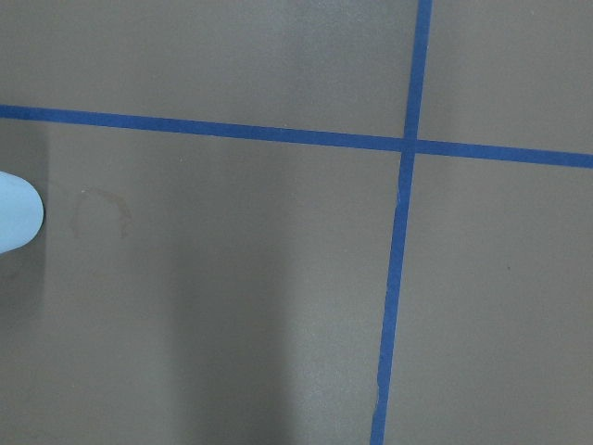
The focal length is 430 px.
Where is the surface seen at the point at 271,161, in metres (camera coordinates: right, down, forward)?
(-0.019, -0.045, 0.325)

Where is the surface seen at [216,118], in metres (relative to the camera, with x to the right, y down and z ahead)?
(-0.061, -0.078, 0.325)

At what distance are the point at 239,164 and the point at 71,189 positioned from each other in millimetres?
134

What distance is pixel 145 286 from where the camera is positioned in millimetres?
335

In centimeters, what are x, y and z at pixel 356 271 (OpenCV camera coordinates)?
(4.5, 3.8, 32.7)

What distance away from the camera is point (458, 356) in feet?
1.071

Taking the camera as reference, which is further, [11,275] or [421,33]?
[11,275]

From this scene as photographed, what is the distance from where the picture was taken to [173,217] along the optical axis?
33.1 centimetres

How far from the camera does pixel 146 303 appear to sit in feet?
1.101

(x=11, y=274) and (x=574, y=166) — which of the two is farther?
(x=11, y=274)

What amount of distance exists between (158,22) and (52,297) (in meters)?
0.230

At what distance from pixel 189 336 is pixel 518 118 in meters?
0.299

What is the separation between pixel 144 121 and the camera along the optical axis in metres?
0.327

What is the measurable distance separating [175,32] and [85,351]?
259 mm

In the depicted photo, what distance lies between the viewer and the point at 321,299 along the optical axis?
0.329 meters

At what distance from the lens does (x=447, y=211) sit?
0.321 meters

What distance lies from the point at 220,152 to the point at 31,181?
153 mm

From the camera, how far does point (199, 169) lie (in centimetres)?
32.8

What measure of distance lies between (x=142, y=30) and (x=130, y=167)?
104mm

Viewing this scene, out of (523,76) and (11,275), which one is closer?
(523,76)

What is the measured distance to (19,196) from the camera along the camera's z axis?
0.303 meters
